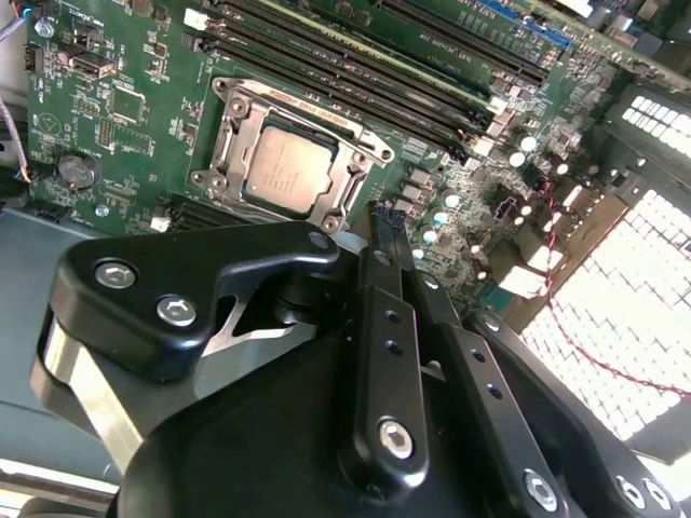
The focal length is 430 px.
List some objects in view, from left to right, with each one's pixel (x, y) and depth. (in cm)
silver CPU processor: [278, 155], 23.3 cm
black RAM slot: [342, 79], 21.3 cm
black RAM slot: [411, 14], 19.7 cm
green motherboard: [452, 109], 21.8 cm

